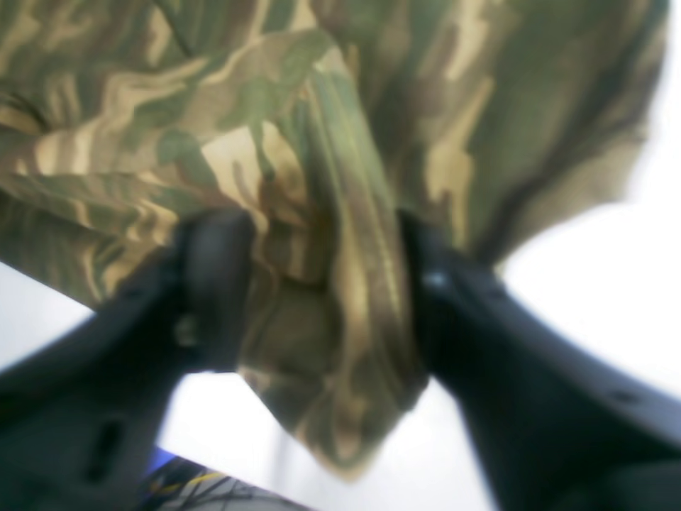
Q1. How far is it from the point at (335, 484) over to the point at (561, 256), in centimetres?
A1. 14.7 cm

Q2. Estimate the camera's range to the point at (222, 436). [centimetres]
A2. 21.0 cm

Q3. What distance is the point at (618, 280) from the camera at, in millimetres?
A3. 157 mm

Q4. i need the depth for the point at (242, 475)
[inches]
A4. 8.1 in

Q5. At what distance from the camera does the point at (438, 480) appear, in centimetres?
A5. 17.7 cm

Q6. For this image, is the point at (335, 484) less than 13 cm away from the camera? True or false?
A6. False

